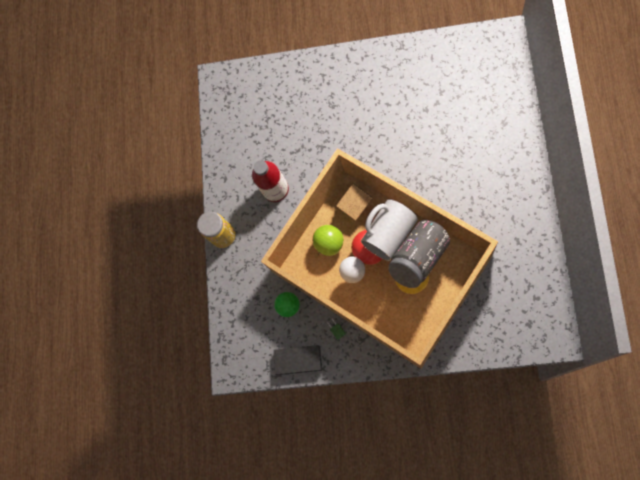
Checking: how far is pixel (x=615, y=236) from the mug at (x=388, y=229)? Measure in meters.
Approx. 1.05 m
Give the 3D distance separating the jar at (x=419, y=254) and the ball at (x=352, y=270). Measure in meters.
Approx. 0.16 m
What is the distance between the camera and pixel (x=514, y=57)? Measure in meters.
Approx. 1.69 m
